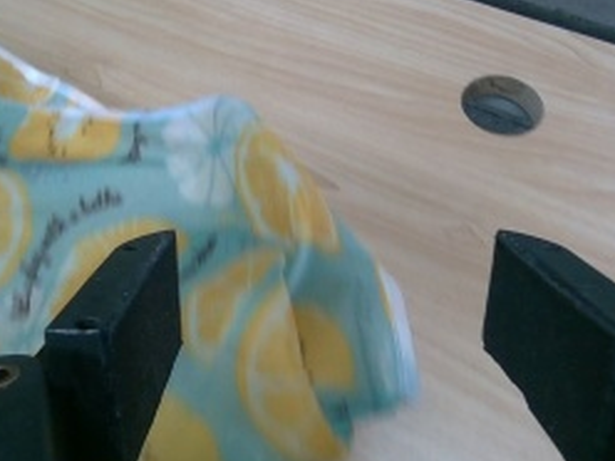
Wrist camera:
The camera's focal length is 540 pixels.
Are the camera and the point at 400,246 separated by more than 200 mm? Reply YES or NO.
YES
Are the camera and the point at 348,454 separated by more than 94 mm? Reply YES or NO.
YES
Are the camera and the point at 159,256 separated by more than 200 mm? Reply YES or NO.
NO
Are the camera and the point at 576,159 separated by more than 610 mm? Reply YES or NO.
NO
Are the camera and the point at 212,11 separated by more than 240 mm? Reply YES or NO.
YES
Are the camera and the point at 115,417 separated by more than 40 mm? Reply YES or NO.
YES
